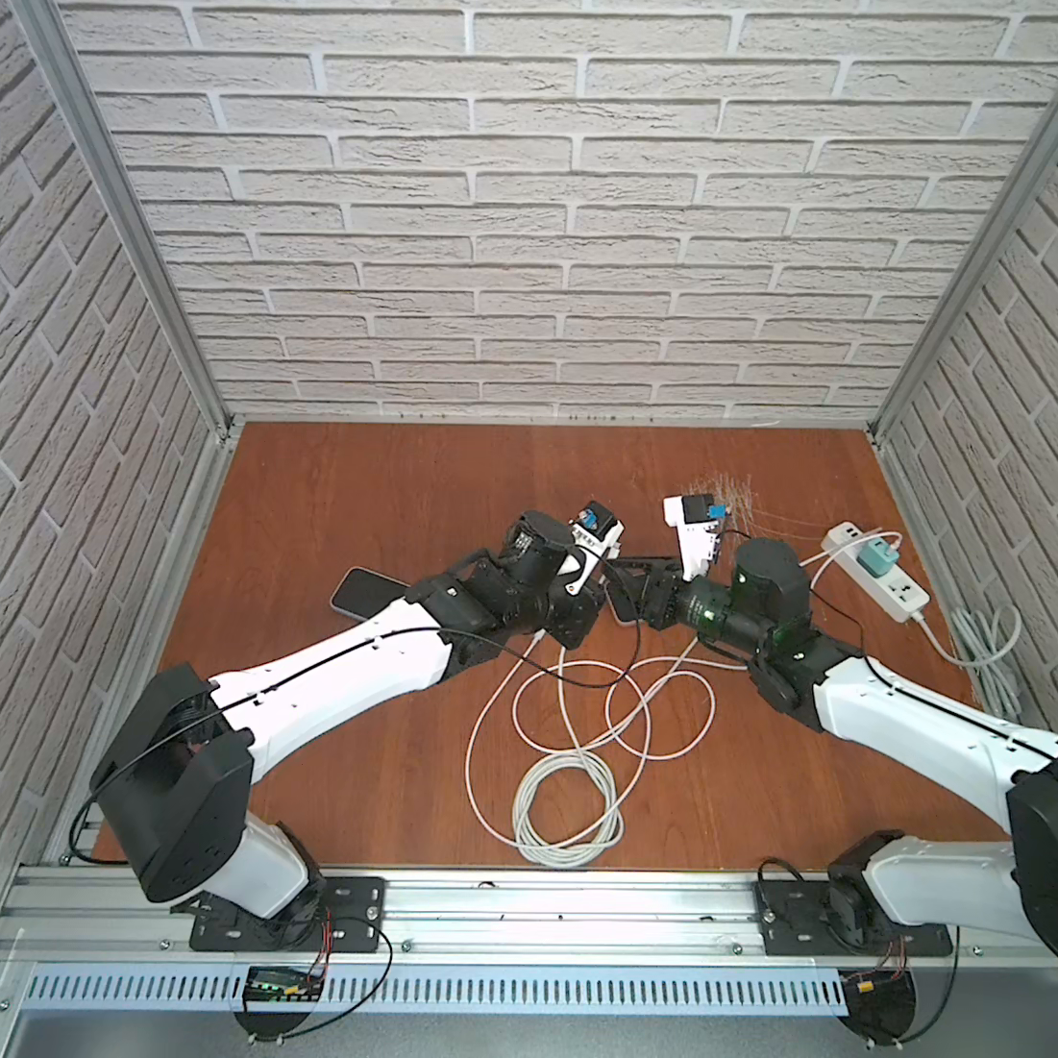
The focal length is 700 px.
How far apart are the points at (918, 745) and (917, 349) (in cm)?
81.6
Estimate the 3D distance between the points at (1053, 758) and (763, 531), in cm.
64.0
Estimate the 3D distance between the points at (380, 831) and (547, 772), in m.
0.208
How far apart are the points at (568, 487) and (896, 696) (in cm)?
65.1
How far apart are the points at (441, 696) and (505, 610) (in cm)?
35.3
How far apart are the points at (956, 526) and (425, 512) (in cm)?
82.8
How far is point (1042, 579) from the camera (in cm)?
89.2
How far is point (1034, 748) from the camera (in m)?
0.472
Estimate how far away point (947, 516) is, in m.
1.100
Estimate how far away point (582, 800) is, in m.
0.836
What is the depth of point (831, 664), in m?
0.625
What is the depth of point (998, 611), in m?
0.973
